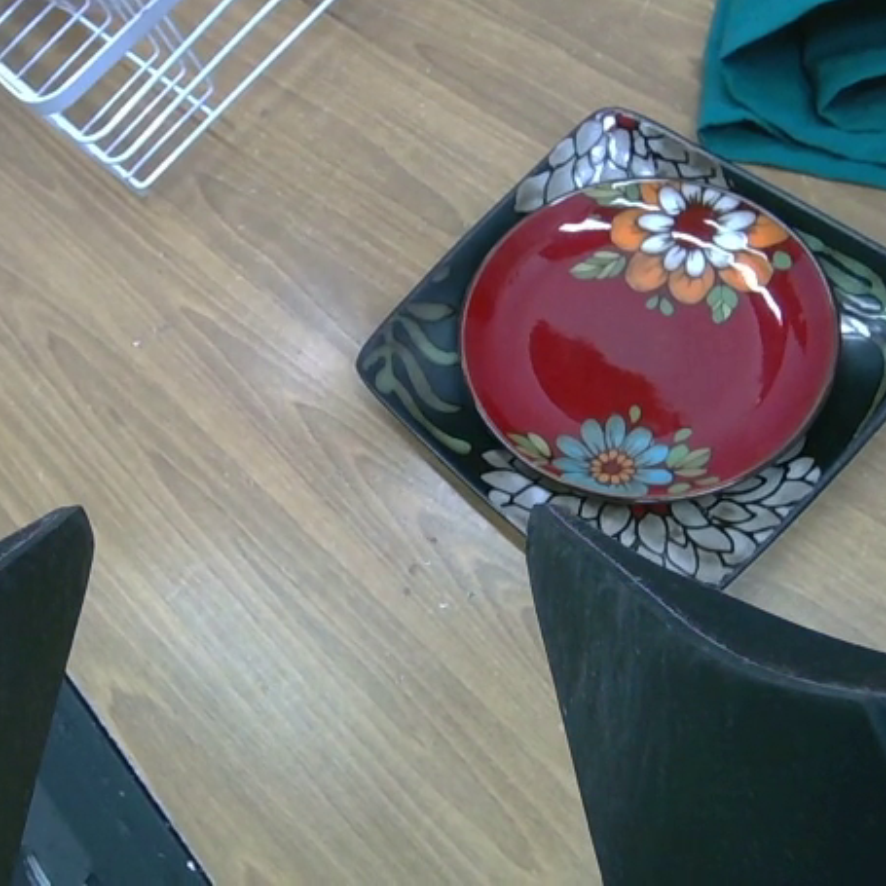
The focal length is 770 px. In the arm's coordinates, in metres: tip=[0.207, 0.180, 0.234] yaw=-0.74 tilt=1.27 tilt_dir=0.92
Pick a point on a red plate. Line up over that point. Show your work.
Red plate: at (649, 332)
Where the gripper would land: (456, 639)
Error right in the image ≈ 0.100 m
Error up in the image ≈ 0.129 m
Image right, in the arm's axes = (cos(yaw), sin(yaw)) = (cos(-0.74), sin(-0.74)) = (0.738, -0.674)
Image up, in the arm's axes = (-sin(yaw), cos(yaw)) = (0.674, 0.738)
Move = error right · image right + error up · image up = 0.100 · (0.738, -0.674) + 0.129 · (0.674, 0.738) = (0.161, 0.028) m
Goal = tip + move = (0.207, 0.180) + (0.161, 0.028) = (0.368, 0.208) m
Length of the move = √(0.161² + 0.028²) = 0.163 m
Lined up before moving (within 0.02 m)? 0.163 ≥ 0.02, so no
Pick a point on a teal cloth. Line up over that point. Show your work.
Teal cloth: at (830, 43)
Where the gripper would land: (456, 639)
Error right in the image ≈ 0.199 m
Error up in the image ≈ 0.259 m
Image right, in the arm's axes = (cos(yaw), sin(yaw)) = (cos(-0.74), sin(-0.74)) = (0.738, -0.674)
Image up, in the arm's axes = (-sin(yaw), cos(yaw)) = (0.674, 0.738)
Move = error right · image right + error up · image up = 0.199 · (0.738, -0.674) + 0.259 · (0.674, 0.738) = (0.321, 0.057) m
Goal = tip + move = (0.207, 0.180) + (0.321, 0.057) = (0.528, 0.237) m
Length of the move = √(0.321² + 0.057²) = 0.326 m
Lined up before moving (within 0.02 m)? 0.326 ≥ 0.02, so no
